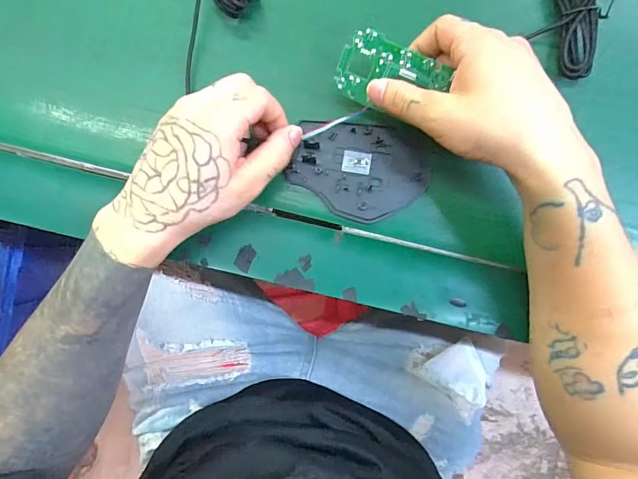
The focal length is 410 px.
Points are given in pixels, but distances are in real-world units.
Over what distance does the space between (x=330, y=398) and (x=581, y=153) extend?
1.052 ft

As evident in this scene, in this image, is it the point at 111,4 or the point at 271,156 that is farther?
the point at 111,4

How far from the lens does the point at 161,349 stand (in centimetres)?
46.5

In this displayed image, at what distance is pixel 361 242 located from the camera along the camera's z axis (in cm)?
31.5

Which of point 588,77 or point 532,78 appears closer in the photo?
point 532,78

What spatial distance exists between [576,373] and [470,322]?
0.246ft

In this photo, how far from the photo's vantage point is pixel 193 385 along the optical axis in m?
0.451

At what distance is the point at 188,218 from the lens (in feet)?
0.829

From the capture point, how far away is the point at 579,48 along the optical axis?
1.036 ft

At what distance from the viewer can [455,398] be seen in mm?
460

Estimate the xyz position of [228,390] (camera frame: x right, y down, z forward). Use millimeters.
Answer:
(-99, 165, 448)

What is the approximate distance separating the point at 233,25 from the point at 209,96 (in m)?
0.099

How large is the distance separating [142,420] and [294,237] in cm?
31.7

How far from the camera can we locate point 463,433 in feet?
1.509

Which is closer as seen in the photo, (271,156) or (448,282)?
(271,156)

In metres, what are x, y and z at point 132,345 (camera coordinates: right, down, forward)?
(-0.221, 0.126, 0.484)

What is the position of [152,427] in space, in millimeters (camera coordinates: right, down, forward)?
(-185, 209, 456)

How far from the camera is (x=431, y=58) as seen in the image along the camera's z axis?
28.0 centimetres

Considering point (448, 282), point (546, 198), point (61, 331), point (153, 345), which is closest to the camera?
point (546, 198)

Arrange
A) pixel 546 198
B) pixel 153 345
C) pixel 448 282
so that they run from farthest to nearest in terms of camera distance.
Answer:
pixel 153 345
pixel 448 282
pixel 546 198

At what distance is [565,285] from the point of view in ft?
0.817

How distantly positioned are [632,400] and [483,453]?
38.76 inches

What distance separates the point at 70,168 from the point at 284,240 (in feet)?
0.599
